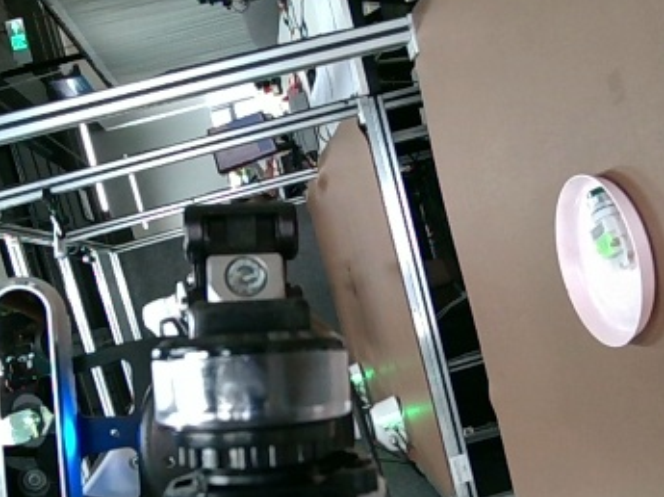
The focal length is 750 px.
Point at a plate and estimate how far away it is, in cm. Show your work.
Position in the image: (603, 247)
Opposite edges: (585, 175), (627, 343)
Span in pixels = √((627 - 585)² + (343 - 175)²) = 173 px
True span ≈ 17.8 cm
Depth = focal length · true span / span in pixels = 750 · 17.8 / 173 = 77.2 cm
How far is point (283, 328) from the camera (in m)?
0.139
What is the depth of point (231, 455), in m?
0.125
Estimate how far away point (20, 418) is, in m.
0.311
